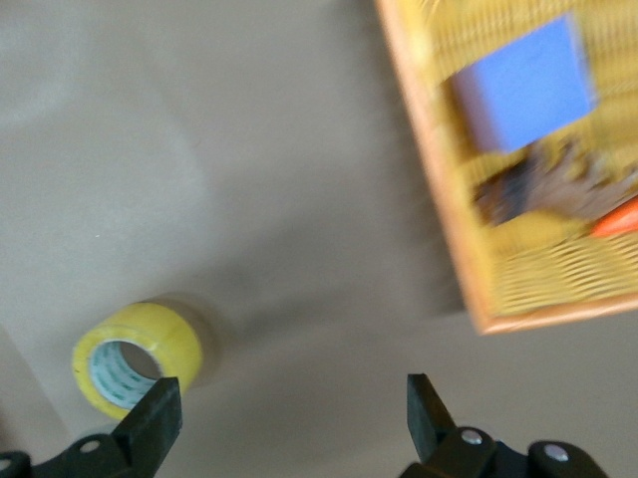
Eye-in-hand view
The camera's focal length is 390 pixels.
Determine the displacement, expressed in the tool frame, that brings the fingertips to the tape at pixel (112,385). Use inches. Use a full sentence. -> It's 7.6 in to the left, 4.3 in down and 8.1 in forward.
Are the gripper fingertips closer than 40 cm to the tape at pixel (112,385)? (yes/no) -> yes
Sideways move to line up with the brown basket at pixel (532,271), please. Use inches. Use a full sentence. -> The sideways correction needed to align the end effector with the brown basket at pixel (532,271) is 7.2 in to the right.
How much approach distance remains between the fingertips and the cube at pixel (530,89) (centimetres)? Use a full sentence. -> The gripper's remaining advance to be level with the cube at pixel (530,89) is 9.3 cm.
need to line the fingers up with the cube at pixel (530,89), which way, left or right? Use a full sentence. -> The side of the gripper that the cube at pixel (530,89) is on is the right.
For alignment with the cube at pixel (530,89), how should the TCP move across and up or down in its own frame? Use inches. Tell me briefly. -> Move 5.7 in to the right and 5.7 in up.
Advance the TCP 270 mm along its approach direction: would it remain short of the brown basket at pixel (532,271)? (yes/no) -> no
